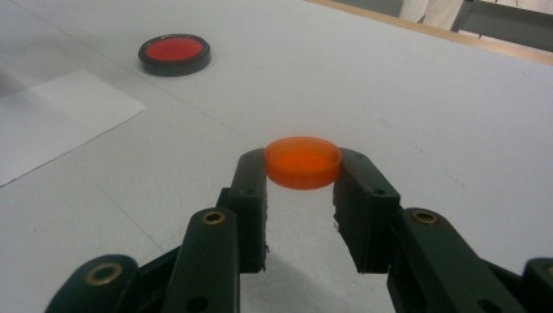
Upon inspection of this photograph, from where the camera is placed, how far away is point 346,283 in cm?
13.3

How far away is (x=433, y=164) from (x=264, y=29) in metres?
0.26

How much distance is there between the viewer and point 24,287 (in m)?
0.13

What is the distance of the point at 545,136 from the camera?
0.22 meters

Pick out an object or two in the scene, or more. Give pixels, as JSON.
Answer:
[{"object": "orange cap", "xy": [301, 161]}]

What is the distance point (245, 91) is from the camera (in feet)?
0.82

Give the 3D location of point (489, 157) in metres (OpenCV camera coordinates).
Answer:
(0.151, 0.001, 0.198)

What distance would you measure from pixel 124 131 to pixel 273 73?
14.1cm

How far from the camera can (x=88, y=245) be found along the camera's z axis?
14.3cm

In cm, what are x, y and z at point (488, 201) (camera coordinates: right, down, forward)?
(12.9, 2.8, 17.0)

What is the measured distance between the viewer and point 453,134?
0.705ft

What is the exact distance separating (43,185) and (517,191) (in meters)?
0.29

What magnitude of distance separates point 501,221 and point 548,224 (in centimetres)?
2.6

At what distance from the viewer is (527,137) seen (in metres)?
0.21

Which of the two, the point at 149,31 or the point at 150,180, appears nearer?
the point at 150,180

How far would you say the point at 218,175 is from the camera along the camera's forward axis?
0.18 meters

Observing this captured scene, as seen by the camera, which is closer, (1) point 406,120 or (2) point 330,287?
(2) point 330,287

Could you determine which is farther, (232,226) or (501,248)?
(501,248)
